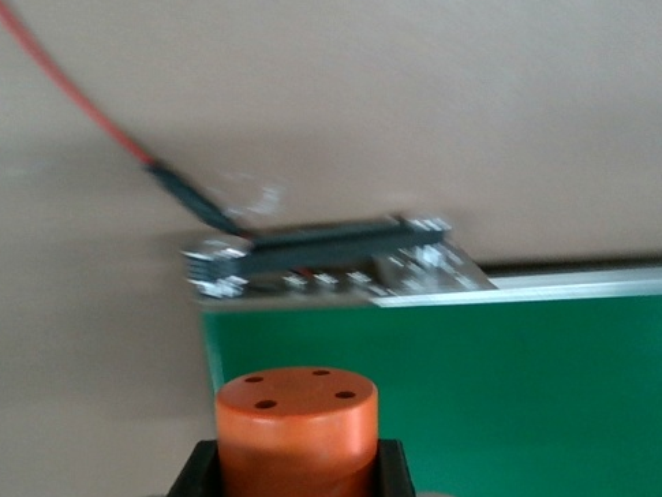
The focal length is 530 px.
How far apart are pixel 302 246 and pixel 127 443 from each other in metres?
0.194

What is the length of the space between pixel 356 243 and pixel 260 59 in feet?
0.346

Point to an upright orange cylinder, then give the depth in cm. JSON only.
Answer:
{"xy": [298, 482], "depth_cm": 12.2}

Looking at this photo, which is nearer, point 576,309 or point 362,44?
point 576,309

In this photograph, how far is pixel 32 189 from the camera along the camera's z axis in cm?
28.1

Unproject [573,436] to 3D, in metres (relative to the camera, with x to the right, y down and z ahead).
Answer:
(0.122, 0.094, 0.259)

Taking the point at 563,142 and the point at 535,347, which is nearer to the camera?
the point at 535,347

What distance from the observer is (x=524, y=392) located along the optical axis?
25.0 centimetres

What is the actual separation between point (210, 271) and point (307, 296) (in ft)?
0.144

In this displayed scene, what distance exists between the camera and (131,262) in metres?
0.296

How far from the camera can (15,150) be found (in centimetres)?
27.5

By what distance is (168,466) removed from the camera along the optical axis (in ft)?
1.116

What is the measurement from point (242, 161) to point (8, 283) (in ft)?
0.495

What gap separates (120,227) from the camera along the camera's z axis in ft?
0.951

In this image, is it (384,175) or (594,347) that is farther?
(384,175)

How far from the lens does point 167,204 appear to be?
28.7 centimetres

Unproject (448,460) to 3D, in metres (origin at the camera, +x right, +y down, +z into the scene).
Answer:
(0.059, 0.107, 0.261)

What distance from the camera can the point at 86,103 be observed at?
0.883ft
